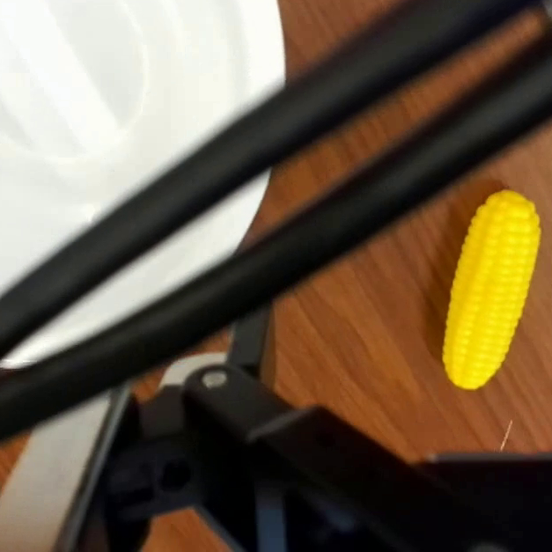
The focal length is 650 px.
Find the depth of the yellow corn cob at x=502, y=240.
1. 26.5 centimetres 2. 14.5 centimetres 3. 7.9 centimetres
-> 1
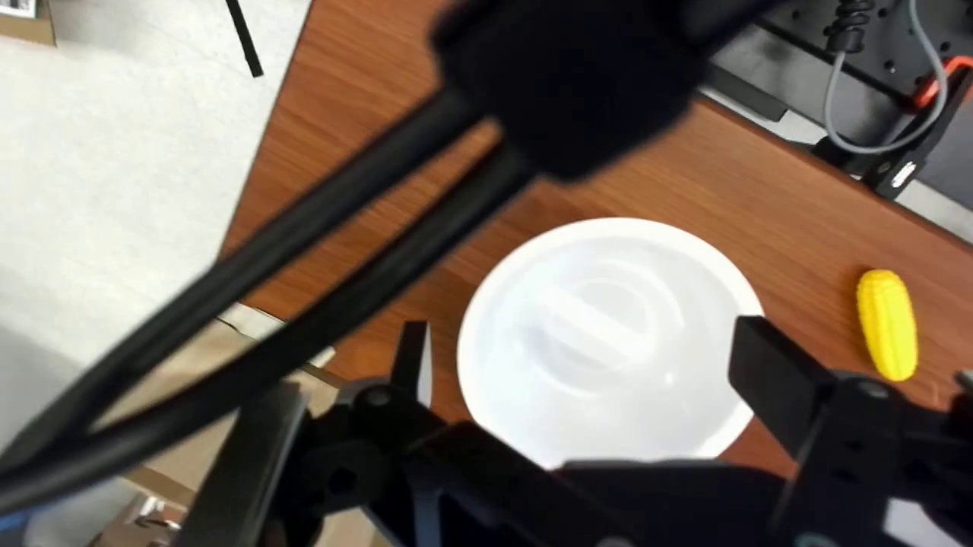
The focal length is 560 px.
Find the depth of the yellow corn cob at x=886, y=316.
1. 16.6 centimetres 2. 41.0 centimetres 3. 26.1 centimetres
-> 2
